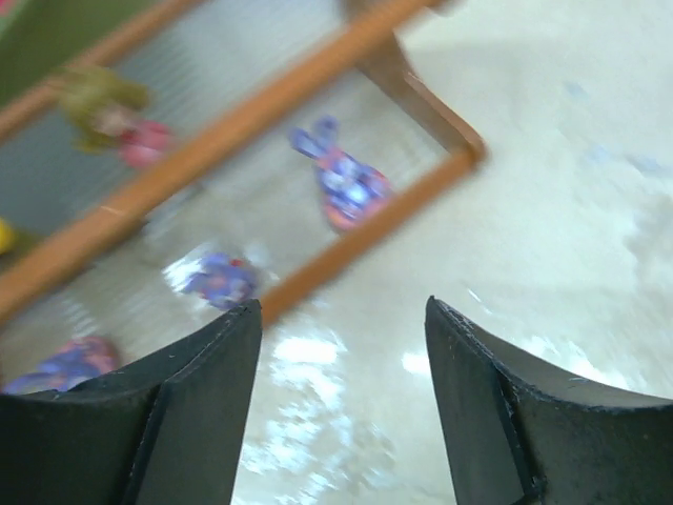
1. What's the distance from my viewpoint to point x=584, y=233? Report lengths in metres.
0.327 m
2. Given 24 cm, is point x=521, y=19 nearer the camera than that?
nope
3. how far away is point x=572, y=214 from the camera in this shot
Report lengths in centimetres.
33.4 cm
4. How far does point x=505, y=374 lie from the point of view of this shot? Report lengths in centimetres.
8.1 cm
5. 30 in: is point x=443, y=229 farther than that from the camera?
nope
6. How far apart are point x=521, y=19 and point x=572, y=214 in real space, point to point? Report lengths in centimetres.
22.2 cm
